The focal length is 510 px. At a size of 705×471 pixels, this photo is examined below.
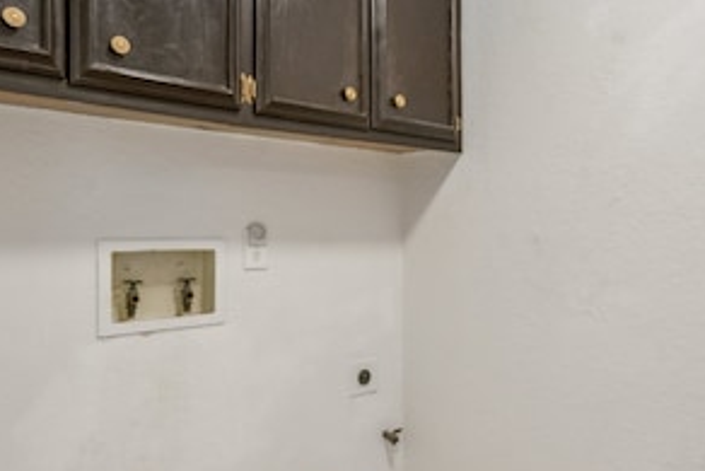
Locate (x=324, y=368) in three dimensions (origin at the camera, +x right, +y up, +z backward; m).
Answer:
(-0.07, -0.46, -1.76)

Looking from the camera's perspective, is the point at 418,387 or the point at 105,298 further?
the point at 418,387

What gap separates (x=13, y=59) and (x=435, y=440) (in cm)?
161

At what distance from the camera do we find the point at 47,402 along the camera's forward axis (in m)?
1.33

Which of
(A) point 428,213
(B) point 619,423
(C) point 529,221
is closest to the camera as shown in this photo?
(B) point 619,423

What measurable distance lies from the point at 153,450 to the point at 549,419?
1113mm

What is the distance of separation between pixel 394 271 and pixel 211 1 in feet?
3.58

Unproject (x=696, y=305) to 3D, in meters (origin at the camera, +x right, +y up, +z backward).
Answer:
(0.83, -0.17, -1.11)

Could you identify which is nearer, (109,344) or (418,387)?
(109,344)

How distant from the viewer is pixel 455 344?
174 centimetres

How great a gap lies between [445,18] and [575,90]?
52 cm

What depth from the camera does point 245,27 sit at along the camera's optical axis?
126 centimetres

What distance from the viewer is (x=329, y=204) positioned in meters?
1.77

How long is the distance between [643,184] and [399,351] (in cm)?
108

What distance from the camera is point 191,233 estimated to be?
1515mm

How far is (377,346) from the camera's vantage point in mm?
1889

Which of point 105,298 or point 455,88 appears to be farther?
point 455,88

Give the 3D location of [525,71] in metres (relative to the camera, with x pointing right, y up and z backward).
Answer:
(0.54, 0.49, -1.49)

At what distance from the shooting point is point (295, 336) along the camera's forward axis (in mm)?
1702

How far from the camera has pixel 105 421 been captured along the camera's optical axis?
1396 millimetres

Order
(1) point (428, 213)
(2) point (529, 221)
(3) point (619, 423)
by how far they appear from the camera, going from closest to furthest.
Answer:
1. (3) point (619, 423)
2. (2) point (529, 221)
3. (1) point (428, 213)

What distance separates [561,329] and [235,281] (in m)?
0.97

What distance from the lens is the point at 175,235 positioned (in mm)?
1491
